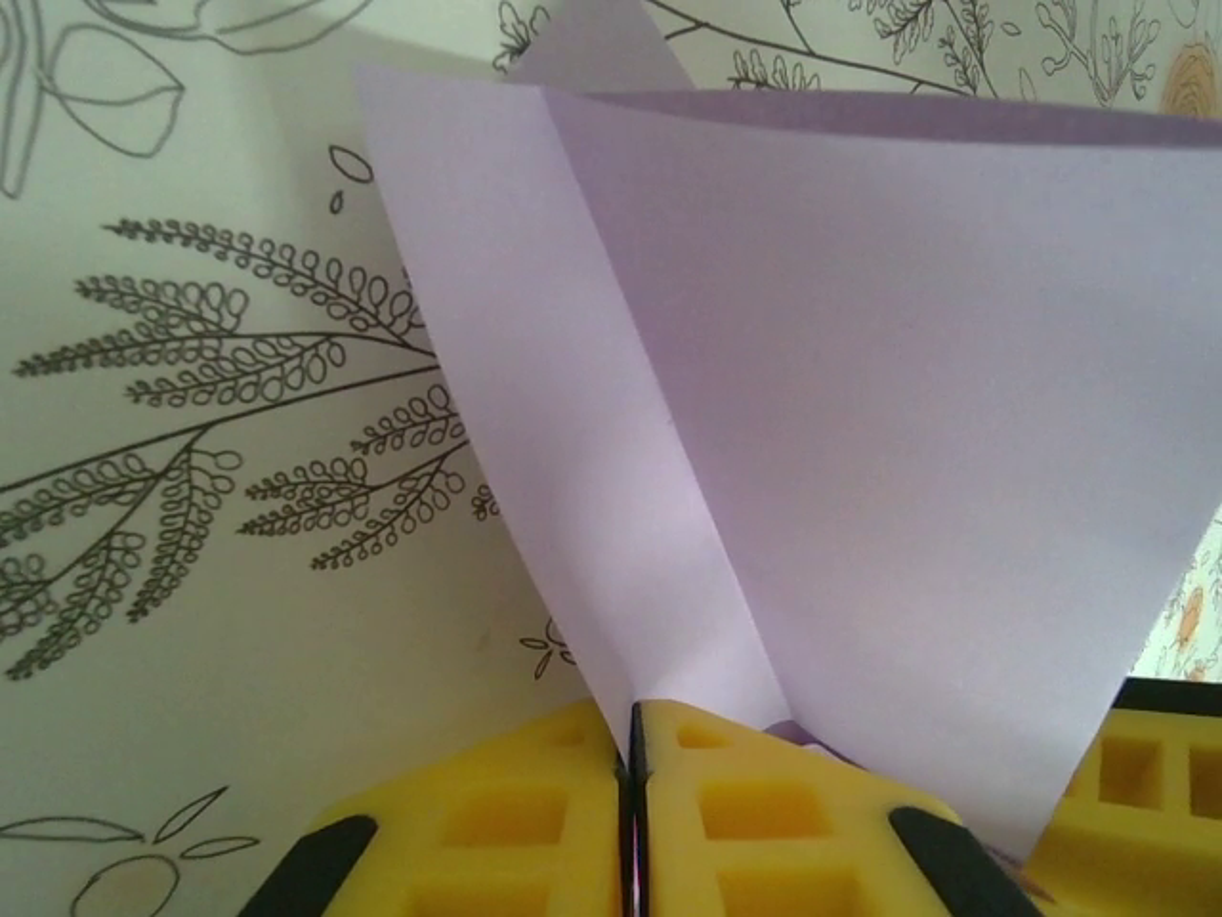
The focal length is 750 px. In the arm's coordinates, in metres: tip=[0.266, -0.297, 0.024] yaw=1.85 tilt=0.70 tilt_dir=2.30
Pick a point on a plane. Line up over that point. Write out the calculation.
Plane: at (860, 478)
Going straight down, the gripper lands at: (588, 702)
Gap right in the image ≈ 0.022 m
Gap up in the image ≈ 0.032 m
Image right, in the arm's axes = (cos(yaw), sin(yaw)) = (cos(1.85), sin(1.85)) = (-0.276, 0.961)
Image up, in the arm's axes = (-sin(yaw), cos(yaw)) = (-0.961, -0.276)
Move = gap right × image right + gap up × image up = 0.022 × (-0.276, 0.961) + 0.032 × (-0.961, -0.276) = (-0.037, 0.012) m
Target = tip + move = (0.266, -0.297) + (-0.037, 0.012) = (0.229, -0.285) m
Distance to move = √((-0.037)² + 0.012²) = 0.039 m
Lined up before moving (within 0.02 m)? 0.039 ≥ 0.02, so no
